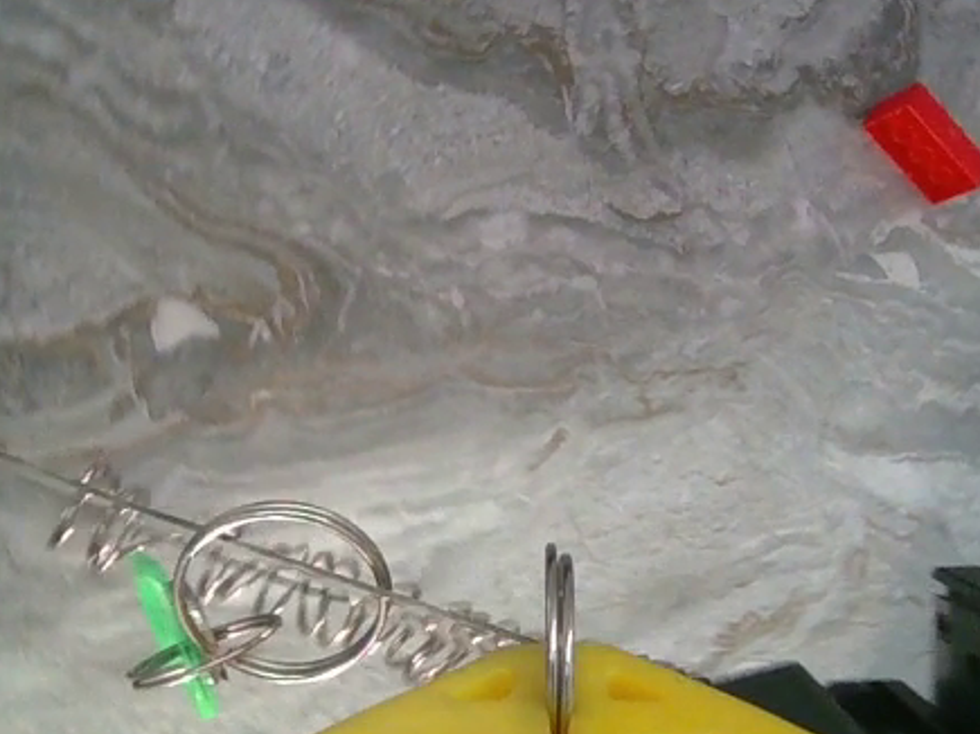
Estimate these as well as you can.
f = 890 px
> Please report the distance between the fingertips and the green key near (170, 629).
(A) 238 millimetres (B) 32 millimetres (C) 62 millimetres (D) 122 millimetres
A
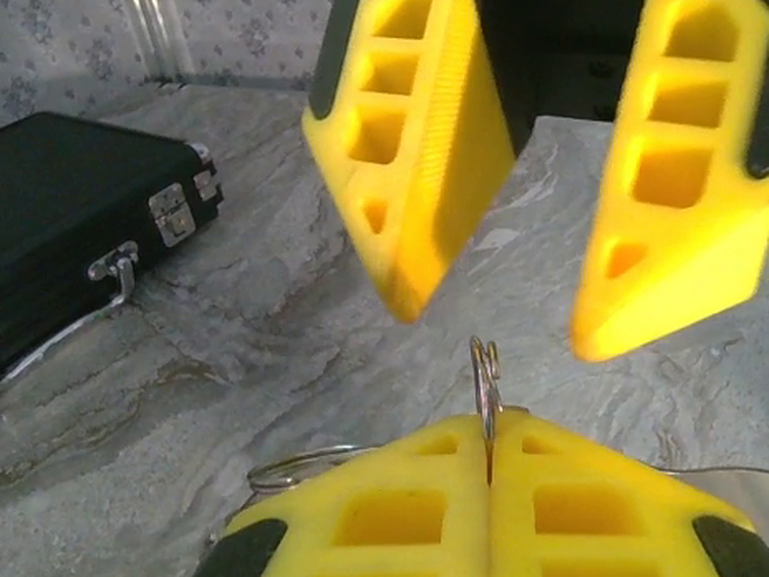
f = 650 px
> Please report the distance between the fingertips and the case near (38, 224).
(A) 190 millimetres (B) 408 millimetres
B
